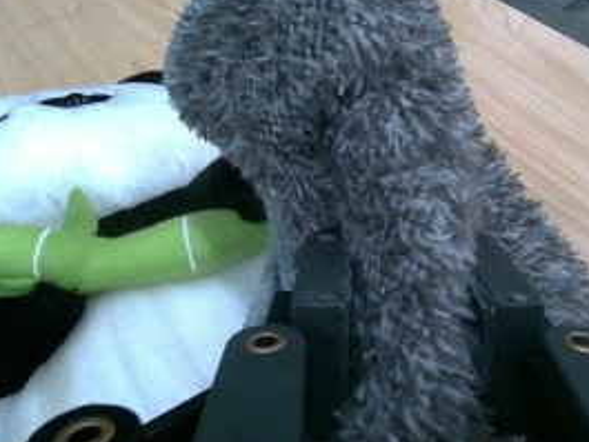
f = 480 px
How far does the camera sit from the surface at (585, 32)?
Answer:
Approximately 126.1 centimetres.
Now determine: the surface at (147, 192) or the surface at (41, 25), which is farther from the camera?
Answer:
The surface at (41, 25).
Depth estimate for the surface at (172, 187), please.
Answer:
Approximately 17.0 centimetres.
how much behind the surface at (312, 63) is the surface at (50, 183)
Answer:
Approximately 7.3 centimetres.
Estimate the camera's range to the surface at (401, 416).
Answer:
Approximately 7.4 centimetres.
